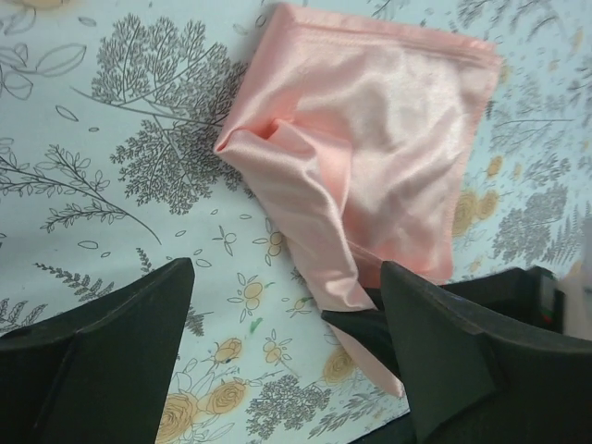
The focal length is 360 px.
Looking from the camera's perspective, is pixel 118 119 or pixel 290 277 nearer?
pixel 118 119

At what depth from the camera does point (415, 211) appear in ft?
0.92

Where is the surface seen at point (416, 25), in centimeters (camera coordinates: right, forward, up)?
(8.2, 23.0, 12.8)

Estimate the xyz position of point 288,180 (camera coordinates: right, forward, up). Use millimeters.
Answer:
(0, 176, 22)

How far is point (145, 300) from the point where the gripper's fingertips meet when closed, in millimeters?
61

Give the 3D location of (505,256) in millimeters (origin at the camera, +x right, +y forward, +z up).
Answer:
(246, 408, -36)

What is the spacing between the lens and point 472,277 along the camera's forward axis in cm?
38.2

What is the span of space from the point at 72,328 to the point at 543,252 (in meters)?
0.54

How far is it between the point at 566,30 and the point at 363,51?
0.825 ft

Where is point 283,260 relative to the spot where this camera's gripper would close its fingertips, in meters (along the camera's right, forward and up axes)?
(-0.002, 0.087, -0.005)

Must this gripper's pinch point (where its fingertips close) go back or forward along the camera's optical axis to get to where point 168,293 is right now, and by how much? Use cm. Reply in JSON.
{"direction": "back", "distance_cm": 2.6}

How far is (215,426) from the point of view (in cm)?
25.4

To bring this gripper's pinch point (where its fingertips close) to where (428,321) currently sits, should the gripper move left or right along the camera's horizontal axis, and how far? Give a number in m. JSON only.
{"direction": "right", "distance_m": 0.040}

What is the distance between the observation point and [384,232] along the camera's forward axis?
0.891ft

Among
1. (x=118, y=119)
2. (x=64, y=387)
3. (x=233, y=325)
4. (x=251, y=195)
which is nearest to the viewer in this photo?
(x=64, y=387)

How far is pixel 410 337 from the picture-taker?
0.11 metres

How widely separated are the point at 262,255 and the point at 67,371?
160 millimetres

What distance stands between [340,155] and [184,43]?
0.10m

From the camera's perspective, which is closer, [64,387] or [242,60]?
[64,387]

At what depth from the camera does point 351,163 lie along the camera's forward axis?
213mm

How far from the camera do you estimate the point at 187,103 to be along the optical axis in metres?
0.17

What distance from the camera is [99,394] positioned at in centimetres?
7.9

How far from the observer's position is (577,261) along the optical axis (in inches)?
21.55

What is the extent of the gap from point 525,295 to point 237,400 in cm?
19.4

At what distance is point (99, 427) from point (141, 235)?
0.11 m

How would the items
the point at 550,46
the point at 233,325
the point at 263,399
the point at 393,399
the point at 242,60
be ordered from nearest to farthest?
the point at 242,60
the point at 233,325
the point at 263,399
the point at 550,46
the point at 393,399

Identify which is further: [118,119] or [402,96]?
[402,96]
